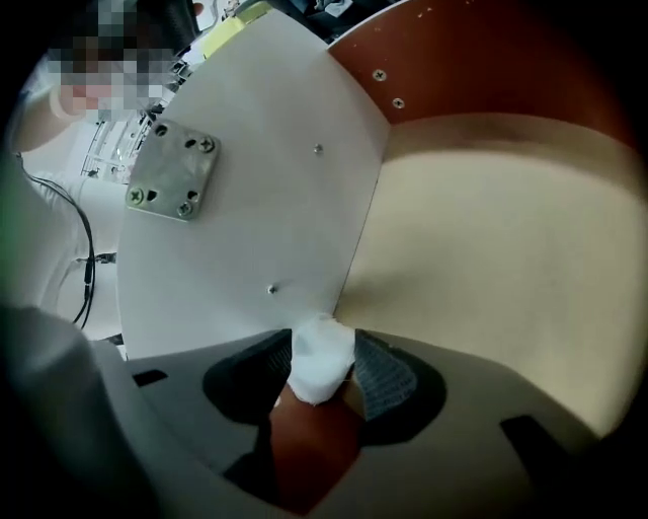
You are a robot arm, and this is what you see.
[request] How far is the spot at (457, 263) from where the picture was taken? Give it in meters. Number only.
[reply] 0.082
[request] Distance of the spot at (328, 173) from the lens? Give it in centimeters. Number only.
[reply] 10.3
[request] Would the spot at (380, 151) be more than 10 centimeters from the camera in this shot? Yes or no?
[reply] Yes.
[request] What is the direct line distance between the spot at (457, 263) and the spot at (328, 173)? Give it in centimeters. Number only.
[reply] 10.8
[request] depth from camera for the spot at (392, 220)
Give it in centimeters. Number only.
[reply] 12.3
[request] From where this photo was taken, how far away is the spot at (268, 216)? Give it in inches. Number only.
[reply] 3.3
